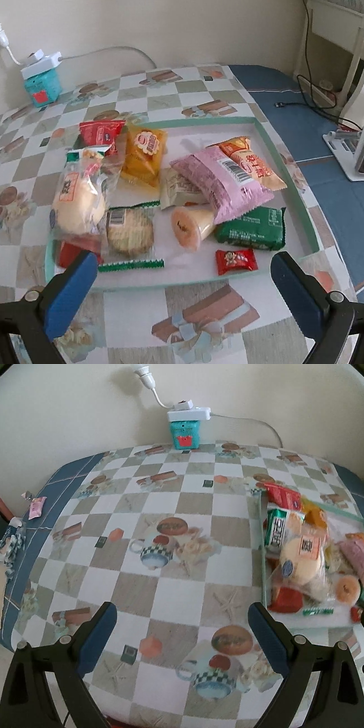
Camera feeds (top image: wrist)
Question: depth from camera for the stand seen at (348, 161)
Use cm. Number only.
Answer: 29.9

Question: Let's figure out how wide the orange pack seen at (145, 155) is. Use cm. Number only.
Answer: 4.8

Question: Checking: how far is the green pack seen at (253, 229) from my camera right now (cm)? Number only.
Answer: 20.5

